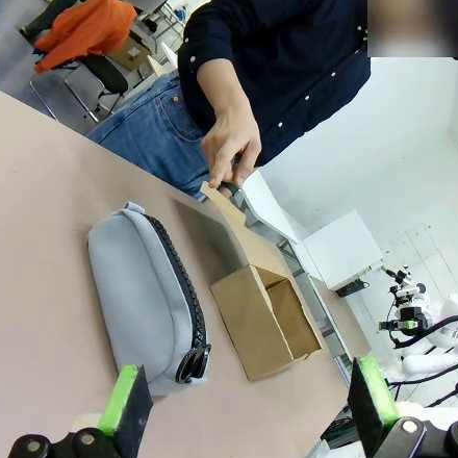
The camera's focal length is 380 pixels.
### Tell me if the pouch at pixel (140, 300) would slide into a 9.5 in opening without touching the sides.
yes

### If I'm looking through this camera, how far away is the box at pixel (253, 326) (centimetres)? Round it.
It's about 62 cm away.

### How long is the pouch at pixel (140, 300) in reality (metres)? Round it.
0.21 m.

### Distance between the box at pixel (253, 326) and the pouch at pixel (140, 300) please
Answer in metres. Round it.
It's about 0.29 m.

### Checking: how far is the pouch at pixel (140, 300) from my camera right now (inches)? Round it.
The depth is 15 in.

